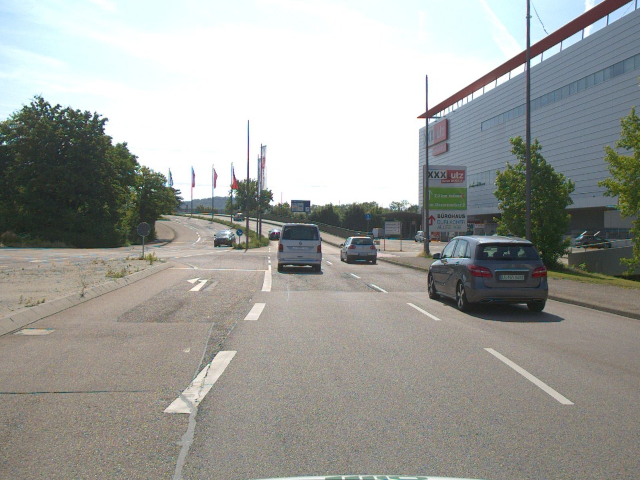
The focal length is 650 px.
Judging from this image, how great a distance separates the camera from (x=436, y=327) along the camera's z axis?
1058cm

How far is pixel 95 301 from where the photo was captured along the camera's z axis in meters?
13.6

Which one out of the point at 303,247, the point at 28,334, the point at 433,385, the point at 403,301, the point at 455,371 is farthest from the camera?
the point at 303,247

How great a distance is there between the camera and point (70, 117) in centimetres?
6974

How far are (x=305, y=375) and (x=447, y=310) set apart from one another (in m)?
6.61

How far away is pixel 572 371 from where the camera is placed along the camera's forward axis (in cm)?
724

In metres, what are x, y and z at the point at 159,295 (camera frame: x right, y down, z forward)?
(-3.78, 1.24, 15.33)

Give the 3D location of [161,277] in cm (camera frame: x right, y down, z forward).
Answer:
(-503, 113, 2075)

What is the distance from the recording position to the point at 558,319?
38.6 ft

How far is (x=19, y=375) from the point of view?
6985mm

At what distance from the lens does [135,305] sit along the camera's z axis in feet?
43.5

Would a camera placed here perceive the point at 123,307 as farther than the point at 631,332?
Yes

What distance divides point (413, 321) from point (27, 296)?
754cm

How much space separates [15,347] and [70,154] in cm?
6633

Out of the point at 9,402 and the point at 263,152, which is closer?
the point at 9,402

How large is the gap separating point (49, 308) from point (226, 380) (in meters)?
6.27

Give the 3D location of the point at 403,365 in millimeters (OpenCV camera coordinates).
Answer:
(977, 1398, 7499)

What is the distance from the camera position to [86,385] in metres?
6.44

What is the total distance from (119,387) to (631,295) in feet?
41.8

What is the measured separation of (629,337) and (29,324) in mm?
9388

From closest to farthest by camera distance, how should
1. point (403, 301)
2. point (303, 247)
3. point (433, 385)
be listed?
point (433, 385) → point (403, 301) → point (303, 247)

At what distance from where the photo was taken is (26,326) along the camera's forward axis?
10239mm
